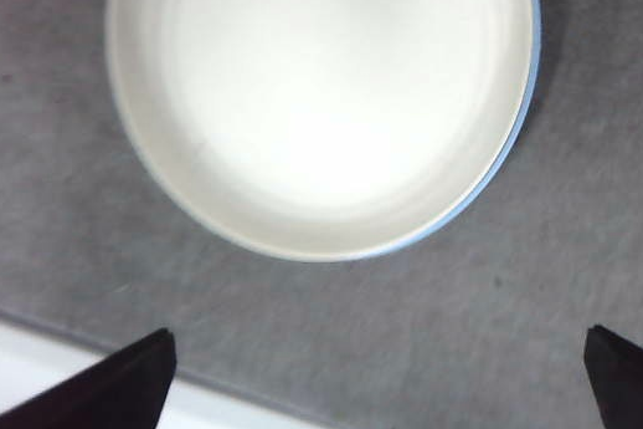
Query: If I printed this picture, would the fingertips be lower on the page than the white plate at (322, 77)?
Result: Yes.
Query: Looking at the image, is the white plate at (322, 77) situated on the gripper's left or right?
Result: I'm going with left.
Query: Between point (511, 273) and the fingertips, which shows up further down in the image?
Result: In the image, the fingertips appear further down.
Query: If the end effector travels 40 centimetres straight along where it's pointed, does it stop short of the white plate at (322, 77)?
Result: No.
